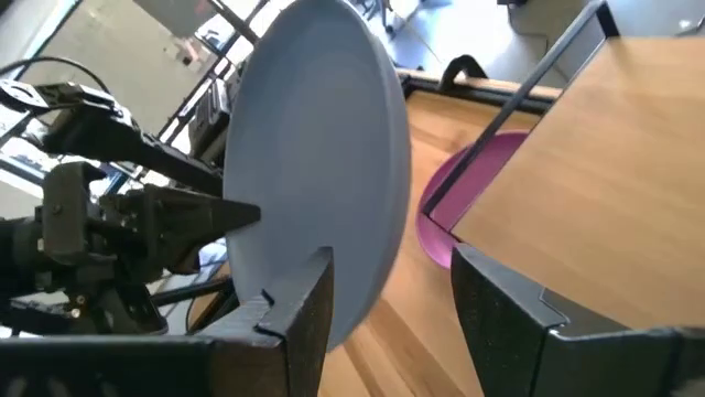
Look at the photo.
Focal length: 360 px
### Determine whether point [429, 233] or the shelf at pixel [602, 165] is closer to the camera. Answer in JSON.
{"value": "shelf at pixel [602, 165]"}

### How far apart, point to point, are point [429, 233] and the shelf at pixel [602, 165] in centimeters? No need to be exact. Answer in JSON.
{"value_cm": 26}

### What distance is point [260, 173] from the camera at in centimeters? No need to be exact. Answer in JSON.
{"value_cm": 28}

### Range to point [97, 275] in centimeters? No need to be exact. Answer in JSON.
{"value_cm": 23}

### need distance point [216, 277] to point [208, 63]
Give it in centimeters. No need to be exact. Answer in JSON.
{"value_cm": 250}

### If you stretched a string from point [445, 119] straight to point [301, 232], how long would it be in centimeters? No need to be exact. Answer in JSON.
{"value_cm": 44}

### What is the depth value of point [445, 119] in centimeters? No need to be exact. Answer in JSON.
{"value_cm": 61}

